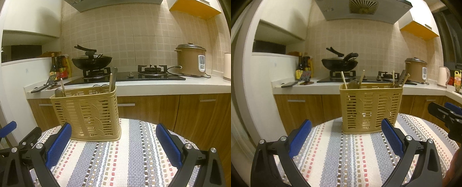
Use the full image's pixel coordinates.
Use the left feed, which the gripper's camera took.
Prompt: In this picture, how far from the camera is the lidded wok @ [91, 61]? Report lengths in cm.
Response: About 63.4 cm.

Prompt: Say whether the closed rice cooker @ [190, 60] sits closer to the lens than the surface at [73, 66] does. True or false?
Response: True.

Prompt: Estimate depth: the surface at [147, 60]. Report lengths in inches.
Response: About 37.3 in.

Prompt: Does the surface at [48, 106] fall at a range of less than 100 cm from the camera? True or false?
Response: True.

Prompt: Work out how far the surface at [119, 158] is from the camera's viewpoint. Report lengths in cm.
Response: About 21.5 cm.

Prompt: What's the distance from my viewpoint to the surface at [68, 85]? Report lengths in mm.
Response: About 579 mm.

